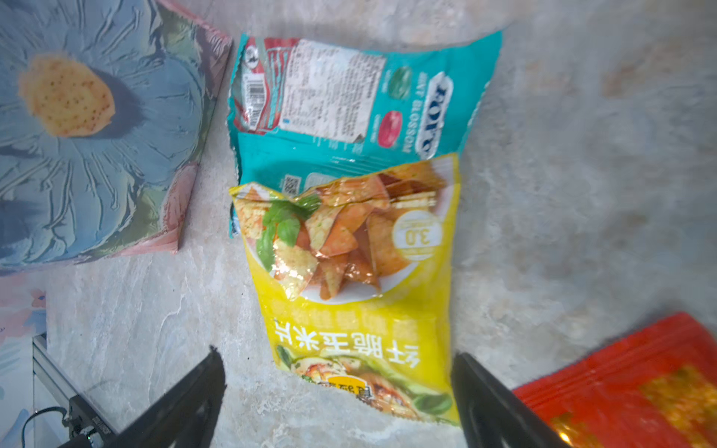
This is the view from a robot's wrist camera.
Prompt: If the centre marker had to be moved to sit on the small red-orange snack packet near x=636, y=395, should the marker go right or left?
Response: Right

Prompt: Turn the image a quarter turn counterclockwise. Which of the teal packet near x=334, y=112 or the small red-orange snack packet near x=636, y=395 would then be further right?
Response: The small red-orange snack packet

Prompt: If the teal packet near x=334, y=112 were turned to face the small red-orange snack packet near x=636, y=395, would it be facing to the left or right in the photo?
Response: Right

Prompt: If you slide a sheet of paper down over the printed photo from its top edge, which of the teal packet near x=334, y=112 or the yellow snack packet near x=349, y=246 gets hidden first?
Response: The teal packet

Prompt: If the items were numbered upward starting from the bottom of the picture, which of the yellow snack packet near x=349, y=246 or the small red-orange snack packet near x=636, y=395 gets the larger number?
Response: The yellow snack packet

